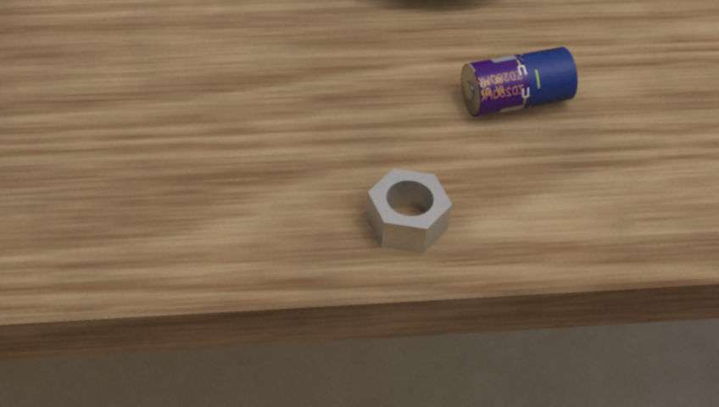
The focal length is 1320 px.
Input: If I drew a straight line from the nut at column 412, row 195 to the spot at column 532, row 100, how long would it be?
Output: 8.3 cm
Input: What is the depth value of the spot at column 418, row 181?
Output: 58.2 cm
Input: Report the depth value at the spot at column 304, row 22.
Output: 67.3 cm
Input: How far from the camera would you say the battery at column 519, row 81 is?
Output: 62.1 cm
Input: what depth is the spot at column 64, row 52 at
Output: 64.7 cm
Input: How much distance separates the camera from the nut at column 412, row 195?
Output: 58.9 cm
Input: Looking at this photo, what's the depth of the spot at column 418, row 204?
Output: 59.2 cm
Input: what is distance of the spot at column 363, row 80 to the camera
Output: 64.7 cm
